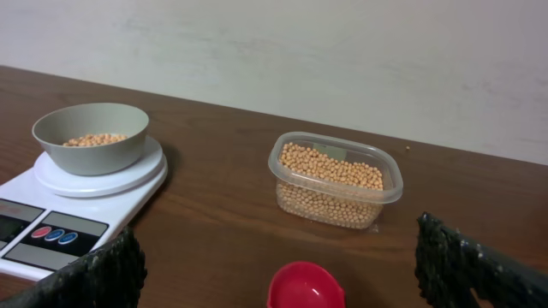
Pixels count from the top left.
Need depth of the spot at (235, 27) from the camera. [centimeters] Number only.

55.3

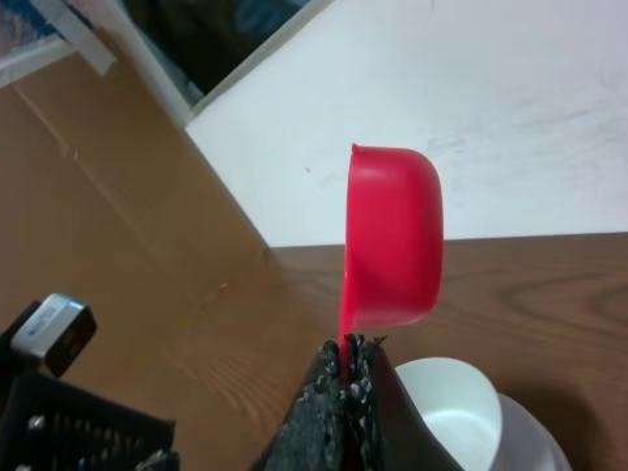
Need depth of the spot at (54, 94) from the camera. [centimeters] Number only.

86.5

